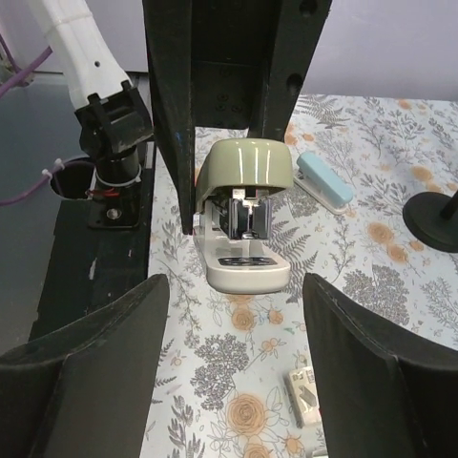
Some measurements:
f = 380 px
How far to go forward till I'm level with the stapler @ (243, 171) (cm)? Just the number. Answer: 1.0
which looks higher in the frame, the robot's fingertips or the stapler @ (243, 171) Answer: the stapler @ (243, 171)
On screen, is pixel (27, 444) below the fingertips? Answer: yes
